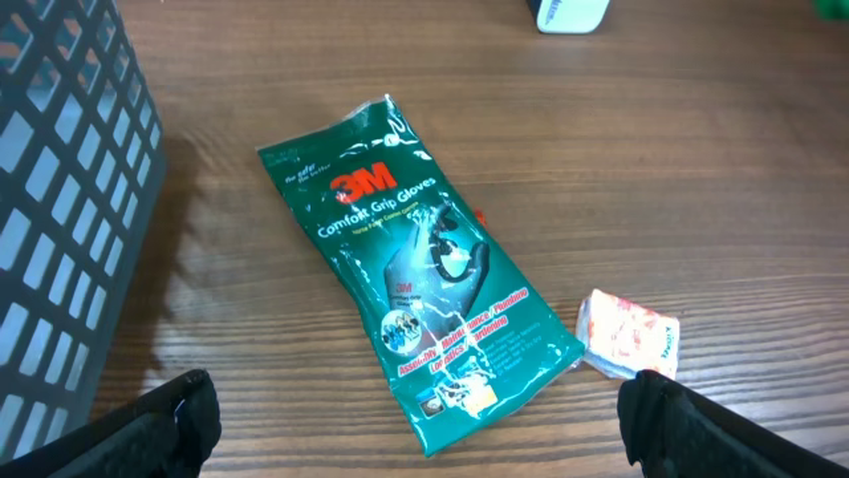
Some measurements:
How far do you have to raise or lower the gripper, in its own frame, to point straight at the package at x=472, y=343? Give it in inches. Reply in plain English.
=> You'd move 5 in down.
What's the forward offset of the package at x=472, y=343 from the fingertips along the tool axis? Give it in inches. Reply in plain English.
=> It's 7 in.
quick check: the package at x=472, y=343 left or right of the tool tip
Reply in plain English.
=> Right, as far as I can tell.
